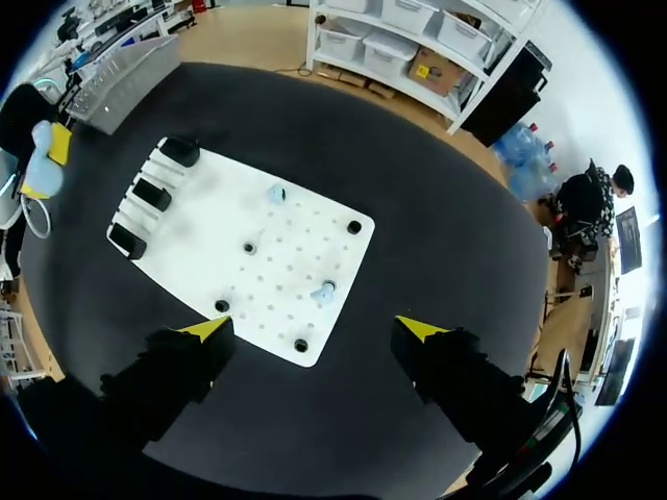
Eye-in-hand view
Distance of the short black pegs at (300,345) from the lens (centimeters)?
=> The short black pegs at (300,345) sits about 17.9 centimeters away.
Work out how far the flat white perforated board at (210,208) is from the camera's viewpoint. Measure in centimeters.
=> Roughly 20.6 centimeters from the viewpoint.
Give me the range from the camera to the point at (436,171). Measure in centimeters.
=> Approximately 25.1 centimeters.
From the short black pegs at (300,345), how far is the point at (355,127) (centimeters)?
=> Roughly 25.9 centimeters.
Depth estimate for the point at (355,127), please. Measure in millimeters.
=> It's roughly 255 millimeters from the lens.
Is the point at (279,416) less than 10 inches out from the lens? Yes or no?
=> Yes.
